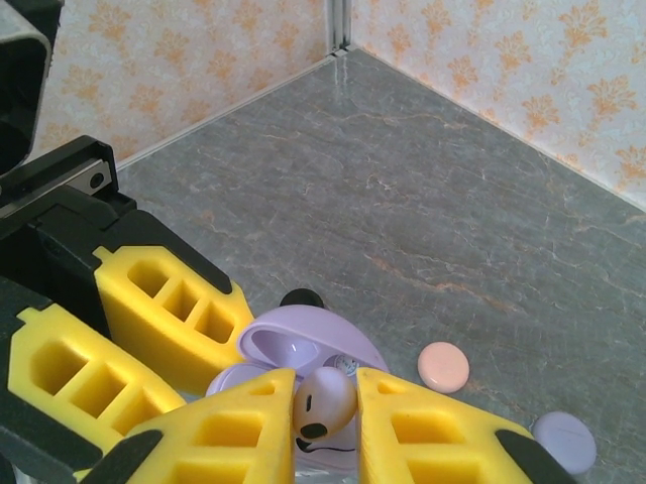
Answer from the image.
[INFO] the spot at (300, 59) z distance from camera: 0.80 metres
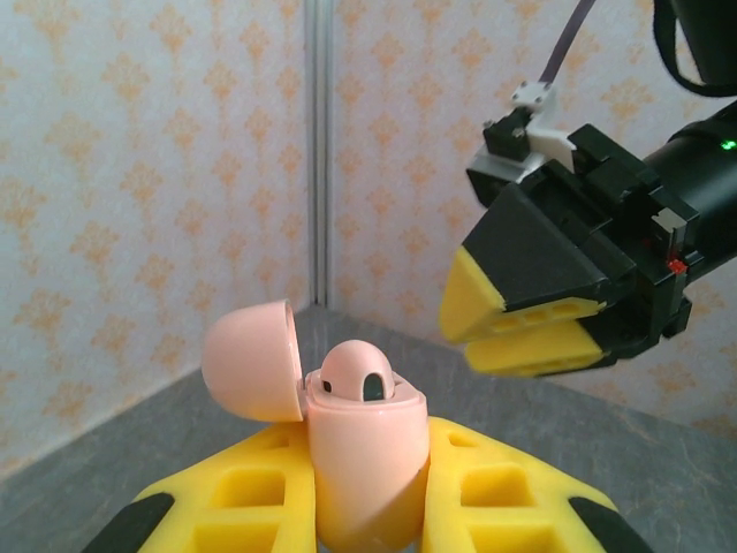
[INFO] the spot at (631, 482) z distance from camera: 0.51 metres
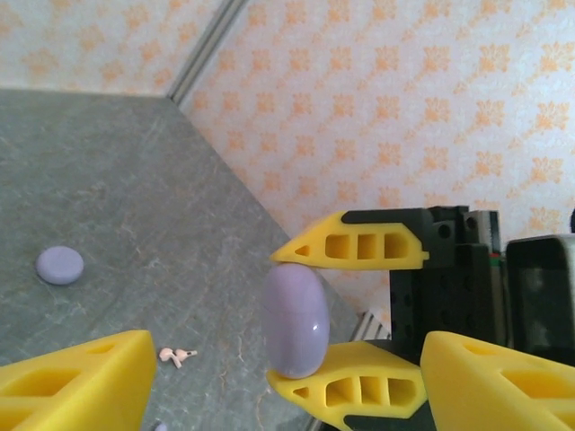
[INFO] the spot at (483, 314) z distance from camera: 0.14 metres
